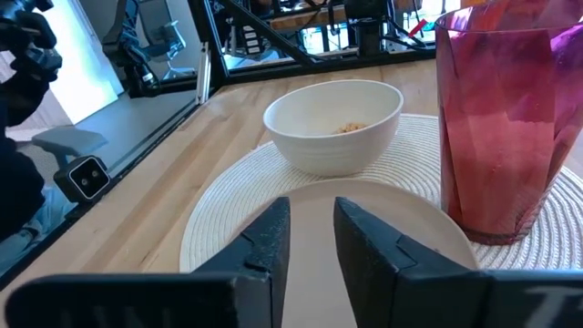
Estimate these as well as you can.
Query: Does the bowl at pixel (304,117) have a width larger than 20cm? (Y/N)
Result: N
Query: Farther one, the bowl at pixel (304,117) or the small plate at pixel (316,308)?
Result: The bowl
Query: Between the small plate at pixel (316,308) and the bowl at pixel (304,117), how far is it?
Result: 24.1cm
